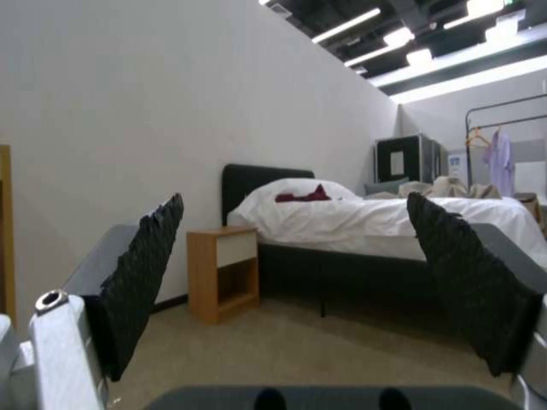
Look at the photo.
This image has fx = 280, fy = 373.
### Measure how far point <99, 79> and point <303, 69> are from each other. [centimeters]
228.3 centimeters

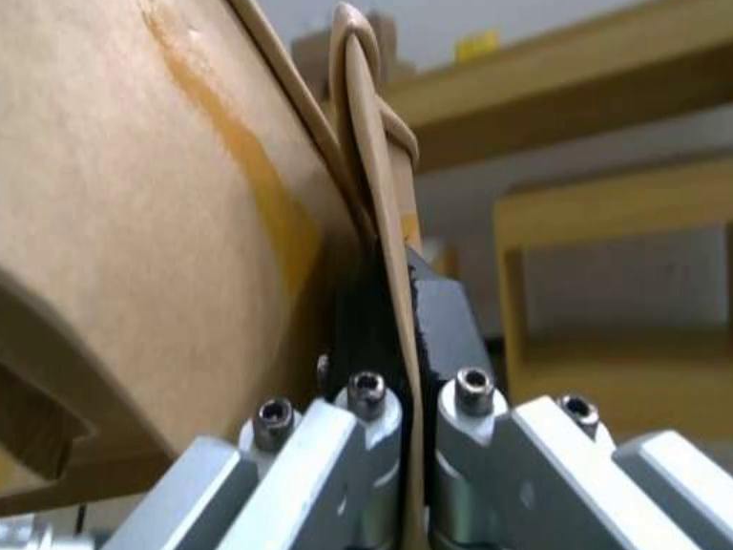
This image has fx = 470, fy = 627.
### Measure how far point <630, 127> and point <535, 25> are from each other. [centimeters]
39.3 centimeters

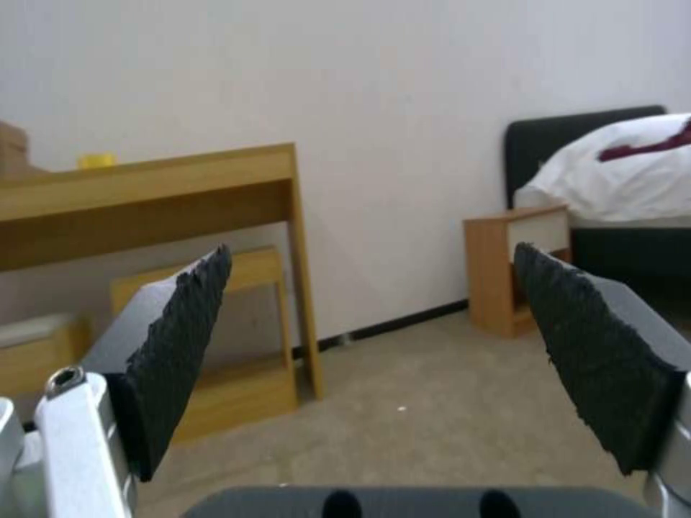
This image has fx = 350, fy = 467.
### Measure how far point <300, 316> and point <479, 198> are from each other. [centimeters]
127.9 centimeters

